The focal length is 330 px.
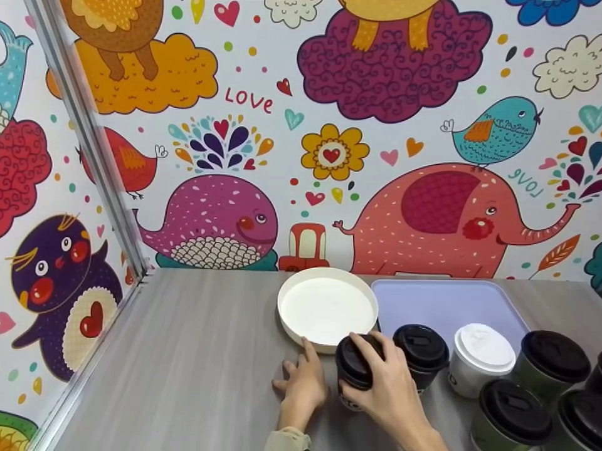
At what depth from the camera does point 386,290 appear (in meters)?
0.815

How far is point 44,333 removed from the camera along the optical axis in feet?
1.957

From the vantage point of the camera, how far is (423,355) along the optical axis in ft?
1.849

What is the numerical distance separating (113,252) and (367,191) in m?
0.655

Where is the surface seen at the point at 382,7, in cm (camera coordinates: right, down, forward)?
(13.6, -36.5, 55.5)

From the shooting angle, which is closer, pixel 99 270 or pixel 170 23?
pixel 170 23

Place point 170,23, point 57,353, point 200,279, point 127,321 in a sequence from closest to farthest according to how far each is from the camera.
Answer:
1. point 170,23
2. point 57,353
3. point 127,321
4. point 200,279

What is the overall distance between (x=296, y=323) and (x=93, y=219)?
20.74 inches

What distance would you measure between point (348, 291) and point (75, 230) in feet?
2.040

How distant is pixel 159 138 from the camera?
0.698 metres

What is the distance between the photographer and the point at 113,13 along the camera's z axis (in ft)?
1.839

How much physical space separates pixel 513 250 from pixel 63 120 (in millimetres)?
1046

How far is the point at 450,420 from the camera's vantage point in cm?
59.1

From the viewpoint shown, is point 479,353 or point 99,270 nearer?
point 479,353

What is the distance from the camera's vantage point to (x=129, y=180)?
763mm

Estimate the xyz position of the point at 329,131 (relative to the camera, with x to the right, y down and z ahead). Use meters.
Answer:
(0.057, -0.194, 0.679)

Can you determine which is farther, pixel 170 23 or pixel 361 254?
pixel 361 254

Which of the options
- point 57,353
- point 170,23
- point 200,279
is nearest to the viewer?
point 170,23

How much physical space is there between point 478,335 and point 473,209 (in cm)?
29.6

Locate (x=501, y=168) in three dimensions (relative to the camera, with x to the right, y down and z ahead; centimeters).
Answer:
(41.2, -11.7, 71.3)

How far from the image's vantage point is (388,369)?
1.580ft

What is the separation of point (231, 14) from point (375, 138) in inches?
14.08

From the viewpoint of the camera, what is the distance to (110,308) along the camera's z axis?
80.8 cm
